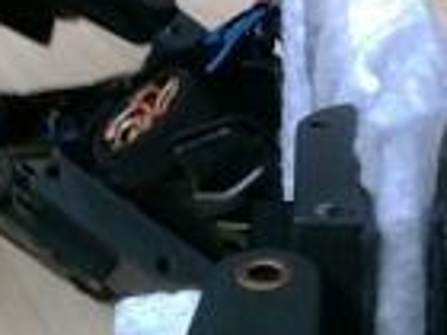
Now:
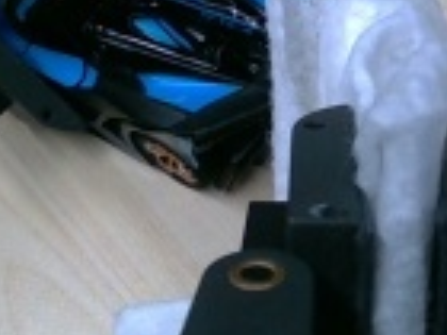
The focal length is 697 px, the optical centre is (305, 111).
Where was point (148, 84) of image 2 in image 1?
out of view
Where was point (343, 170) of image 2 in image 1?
on the gripper
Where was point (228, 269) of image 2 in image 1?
on the gripper
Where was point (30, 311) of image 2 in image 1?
out of view
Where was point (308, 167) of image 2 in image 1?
on the gripper
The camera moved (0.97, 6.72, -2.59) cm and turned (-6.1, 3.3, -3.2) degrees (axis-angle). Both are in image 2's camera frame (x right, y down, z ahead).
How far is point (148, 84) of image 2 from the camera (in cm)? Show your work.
In image 1: out of view, so can't triangulate
Estimated depth ≈ 18.1 cm
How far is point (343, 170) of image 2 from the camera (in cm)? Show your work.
In image 1: it moves with the camera, so can't triangulate
Estimated depth ≈ 8.4 cm
